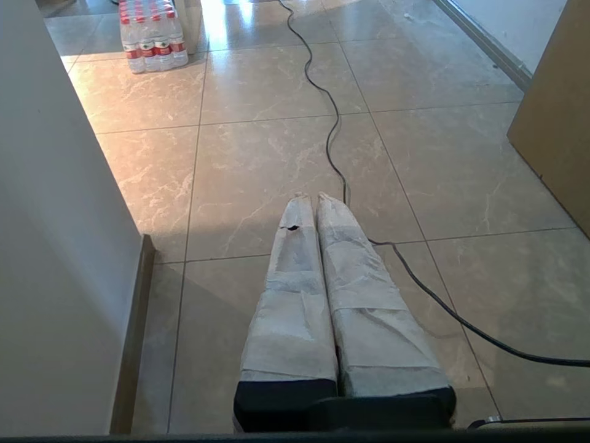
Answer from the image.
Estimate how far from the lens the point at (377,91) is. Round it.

I'd estimate 1.6 metres.

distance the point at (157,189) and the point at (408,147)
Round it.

They're about 0.8 metres apart.

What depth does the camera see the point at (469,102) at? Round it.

Roughly 1.5 metres from the viewpoint.

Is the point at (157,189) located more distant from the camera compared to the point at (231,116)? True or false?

false

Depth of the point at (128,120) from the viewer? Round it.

1.4 metres, roughly.

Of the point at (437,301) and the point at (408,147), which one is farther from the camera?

The farther one is the point at (408,147).

